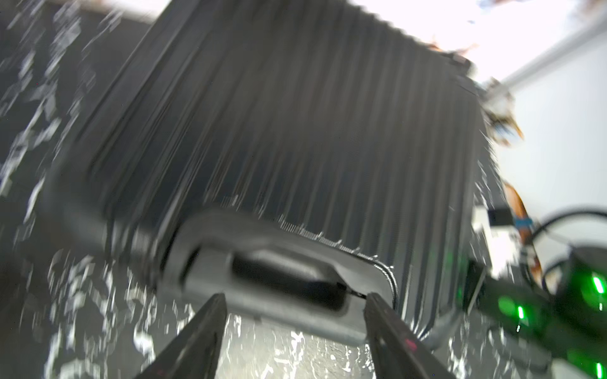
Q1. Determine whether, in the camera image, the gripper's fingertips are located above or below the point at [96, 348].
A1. above

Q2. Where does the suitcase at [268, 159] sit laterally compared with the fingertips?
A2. left by 25 mm

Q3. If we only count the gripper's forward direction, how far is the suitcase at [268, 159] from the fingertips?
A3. 113 mm

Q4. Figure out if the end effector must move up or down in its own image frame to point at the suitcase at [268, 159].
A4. up

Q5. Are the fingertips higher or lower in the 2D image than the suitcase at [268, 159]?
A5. lower

